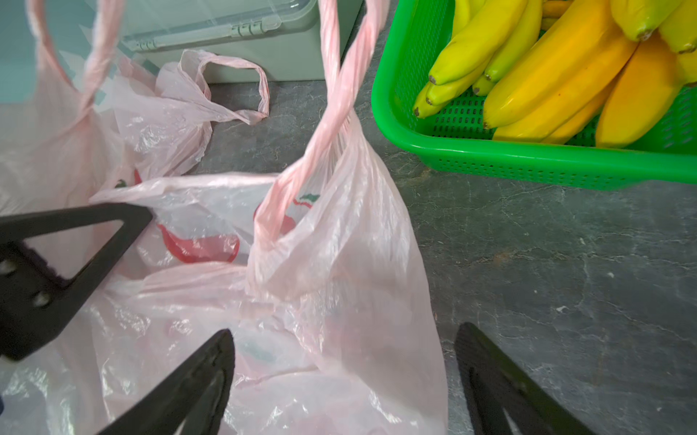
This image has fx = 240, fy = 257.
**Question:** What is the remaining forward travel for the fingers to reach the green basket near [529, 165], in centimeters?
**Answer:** 10.9 centimeters

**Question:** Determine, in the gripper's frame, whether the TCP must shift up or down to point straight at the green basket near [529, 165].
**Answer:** up

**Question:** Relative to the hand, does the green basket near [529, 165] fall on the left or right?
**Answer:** right

